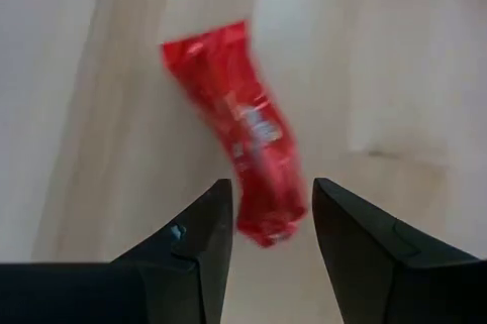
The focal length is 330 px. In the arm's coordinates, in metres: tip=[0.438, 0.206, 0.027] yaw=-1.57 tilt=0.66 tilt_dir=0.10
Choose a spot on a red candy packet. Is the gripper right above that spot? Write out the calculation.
Red candy packet: at (207, 62)
Where the gripper would land: (282, 198)
Offset right in the picture ≈ -0.028 m
Offset up in the picture ≈ 0.052 m
Picture right, in the arm's axes = (cos(yaw), sin(yaw)) = (cos(-1.57), sin(-1.57)) = (0.001, -1.000)
Picture up, in the arm's axes = (-sin(yaw), cos(yaw)) = (1.000, 0.001)
Move = offset right × picture right + offset up × picture up = -0.028 × (0.001, -1.000) + 0.052 × (1.000, 0.001) = (0.052, 0.028) m
Target = tip + move = (0.438, 0.206) + (0.052, 0.028) = (0.490, 0.234) m
Distance to move = √(0.052² + 0.028²) = 0.059 m
Lined up (within 0.02 m)? 0.059 ≥ 0.02, so no
